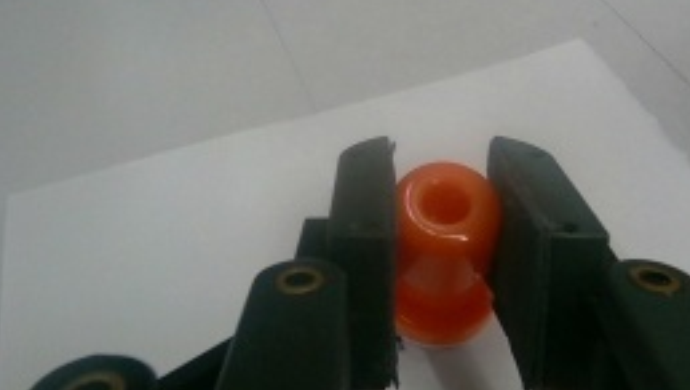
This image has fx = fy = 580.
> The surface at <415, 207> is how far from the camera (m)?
0.080
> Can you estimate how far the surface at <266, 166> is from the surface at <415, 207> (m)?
0.068
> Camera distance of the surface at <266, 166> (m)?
0.140
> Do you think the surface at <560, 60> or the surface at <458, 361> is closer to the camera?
surface at <458, 361>
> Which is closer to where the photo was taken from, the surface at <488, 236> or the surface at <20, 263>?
surface at <488, 236>
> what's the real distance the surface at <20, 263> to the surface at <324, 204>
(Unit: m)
0.067
